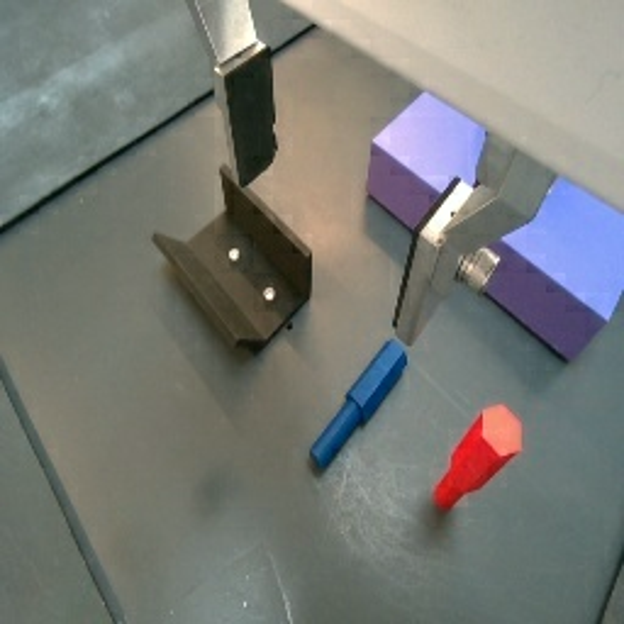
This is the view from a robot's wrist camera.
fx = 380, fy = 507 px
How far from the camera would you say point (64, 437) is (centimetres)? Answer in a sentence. The camera is separated from point (64, 437) by 29.7 centimetres.
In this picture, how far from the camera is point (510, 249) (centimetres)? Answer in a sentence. The depth at point (510, 249) is 31.8 centimetres.
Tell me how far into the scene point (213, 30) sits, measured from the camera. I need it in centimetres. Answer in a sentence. From where the picture was taken, point (213, 30) is about 13.9 centimetres away.
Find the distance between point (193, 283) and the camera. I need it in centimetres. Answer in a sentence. In this image, the depth of point (193, 283) is roughly 31.6 centimetres.
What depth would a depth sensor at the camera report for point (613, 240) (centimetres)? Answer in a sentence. The camera's distance to point (613, 240) comes out to 31.9 centimetres.
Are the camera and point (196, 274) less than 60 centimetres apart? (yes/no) yes
